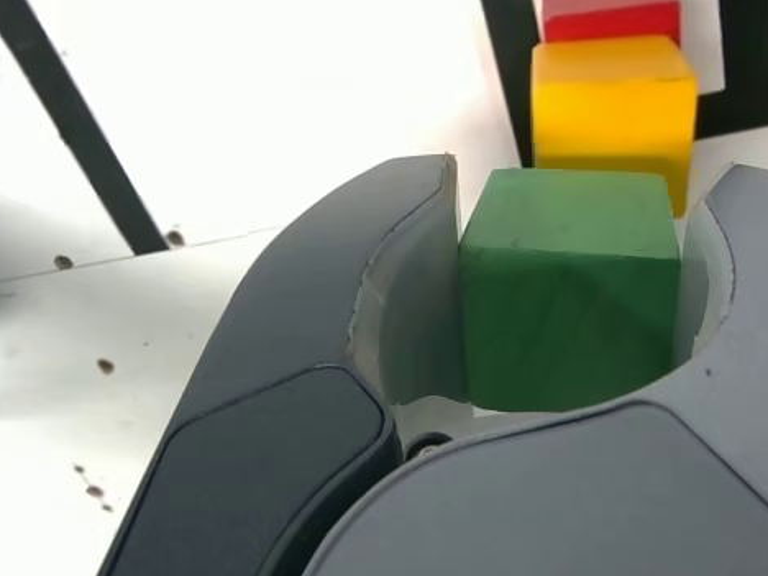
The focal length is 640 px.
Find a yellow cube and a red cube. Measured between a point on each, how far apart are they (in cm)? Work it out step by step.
Yellow cube: at (612, 118), depth ≈ 16.1 cm
Red cube: at (609, 9), depth ≈ 19.1 cm
Offset in the image plane ≈ 3.8 cm
Depth offset = 19.1 - 16.1 = 3.0 cm
Total distance = √(offset in the image plane² + depth offset²) = √(3.8² + 3.0²) = 4.8 cm
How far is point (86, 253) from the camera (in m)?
0.308
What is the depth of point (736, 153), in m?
0.246
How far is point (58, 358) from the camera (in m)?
0.347
